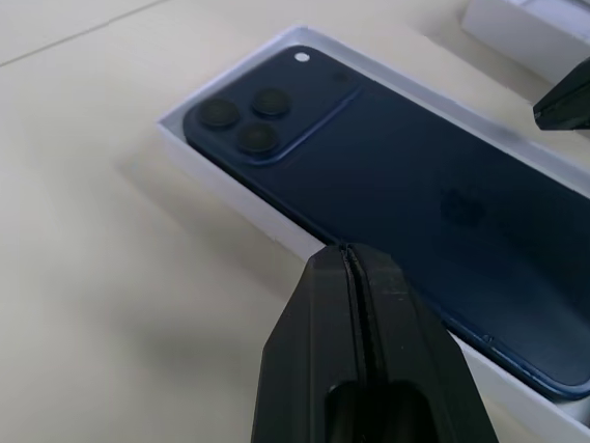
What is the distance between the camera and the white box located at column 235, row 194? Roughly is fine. From where the picture was taken, the white box located at column 235, row 194 is about 15 centimeters away.
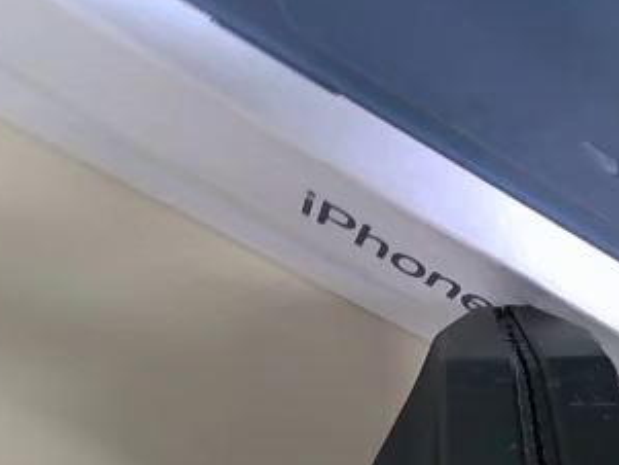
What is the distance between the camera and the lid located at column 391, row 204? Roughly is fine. From where the picture was taken, the lid located at column 391, row 204 is about 9 centimeters away.
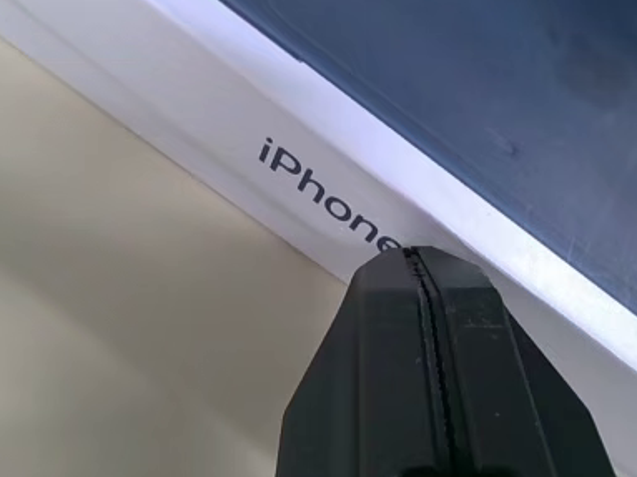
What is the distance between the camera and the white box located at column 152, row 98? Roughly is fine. From where the picture was taken, the white box located at column 152, row 98 is about 11 centimeters away.
